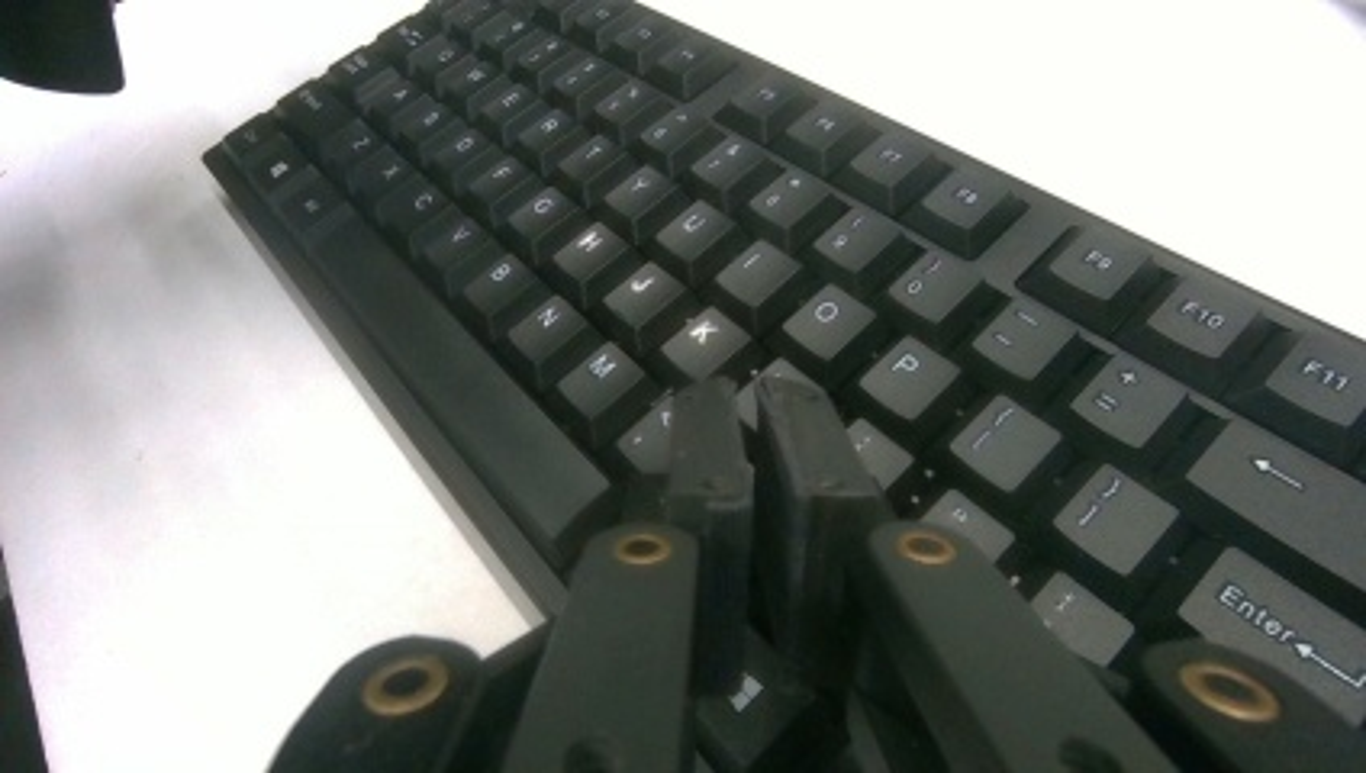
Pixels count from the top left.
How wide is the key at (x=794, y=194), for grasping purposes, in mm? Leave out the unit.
17

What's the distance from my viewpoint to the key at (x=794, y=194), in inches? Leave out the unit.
6.0

